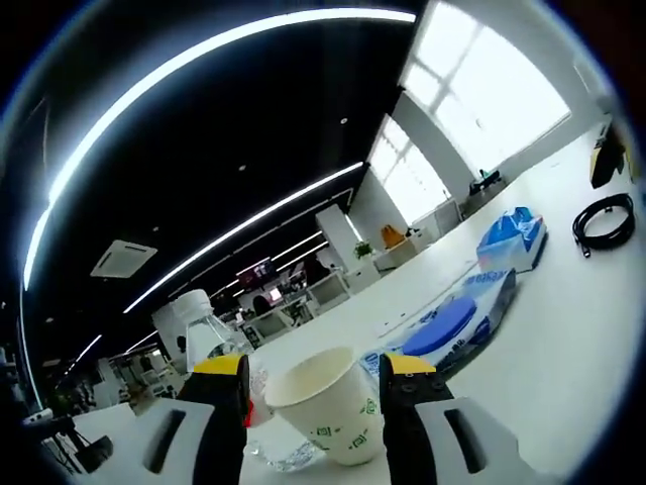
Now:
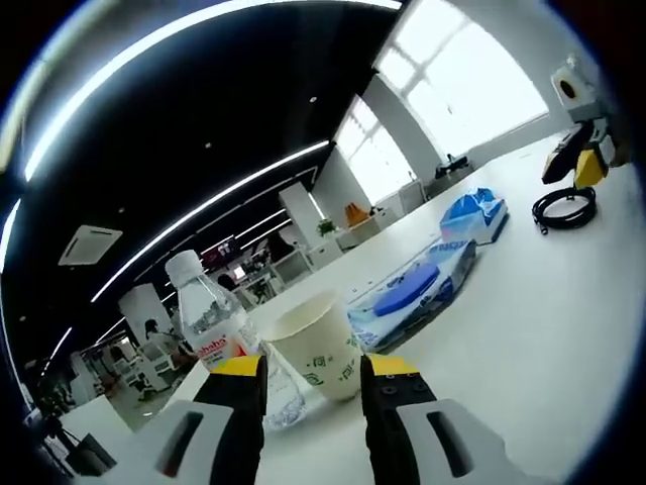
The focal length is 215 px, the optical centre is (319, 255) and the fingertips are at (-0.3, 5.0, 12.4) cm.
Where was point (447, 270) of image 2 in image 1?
[484, 307]
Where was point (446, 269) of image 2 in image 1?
[483, 305]
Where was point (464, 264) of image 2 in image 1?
[504, 297]
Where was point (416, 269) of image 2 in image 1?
[450, 303]
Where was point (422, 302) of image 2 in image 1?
[454, 346]
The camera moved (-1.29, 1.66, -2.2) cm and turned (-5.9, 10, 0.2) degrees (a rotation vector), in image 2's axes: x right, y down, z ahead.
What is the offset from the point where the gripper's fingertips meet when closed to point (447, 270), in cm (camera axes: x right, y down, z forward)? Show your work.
In image 1: (484, 307)
Lens distortion: too large to triangulate
Estimated depth ≈ 22.7 cm
Right of the camera ≈ 15.6 cm
Down from the camera ≈ 1.8 cm
From the fingertips = (right, down, depth) - fingertips = (15.6, 1.8, 22.7) - (-0.3, 5.0, 12.4) = (15.9, -3.2, 10.3) cm
Would closing now pinch that exact spot? no
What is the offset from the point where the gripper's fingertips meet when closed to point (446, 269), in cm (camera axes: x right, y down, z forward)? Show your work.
In image 1: (483, 305)
Lens distortion: too large to triangulate
Estimated depth ≈ 23.4 cm
Right of the camera ≈ 15.9 cm
Down from the camera ≈ 1.7 cm
From the fingertips = (right, down, depth) - fingertips = (15.9, 1.7, 23.4) - (-0.3, 5.0, 12.4) = (16.2, -3.3, 11.0) cm
Would closing now pinch that exact spot? no
